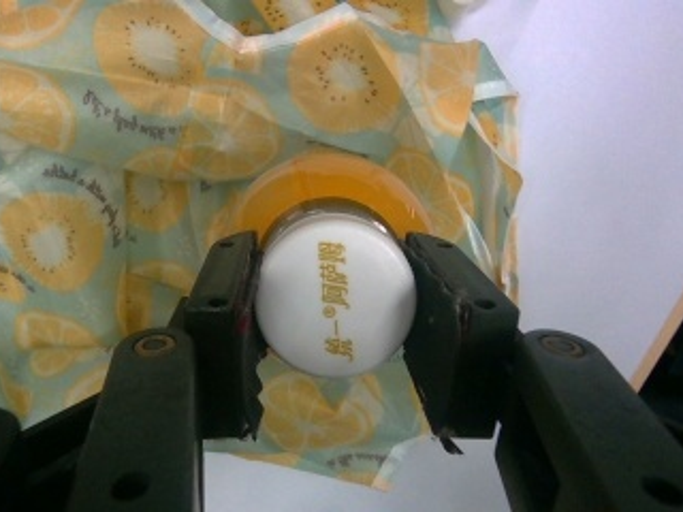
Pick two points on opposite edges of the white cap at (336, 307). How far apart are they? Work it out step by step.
True span ~ 3.3 cm
Edges: (336, 214), (336, 376)
Span in pixels = 376 - 214 = 162 px
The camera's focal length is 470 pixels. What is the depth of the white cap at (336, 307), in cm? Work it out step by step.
Distance from the camera = focal length * true span / span in pixels = 470 * 3.3 / 162 = 9.6 cm
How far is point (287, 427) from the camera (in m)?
0.187
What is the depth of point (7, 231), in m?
0.198
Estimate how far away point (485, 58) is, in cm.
20.3
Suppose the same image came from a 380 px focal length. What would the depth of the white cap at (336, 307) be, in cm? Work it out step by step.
Distance from the camera = focal length * true span / span in pixels = 380 * 3.3 / 162 = 7.7 cm
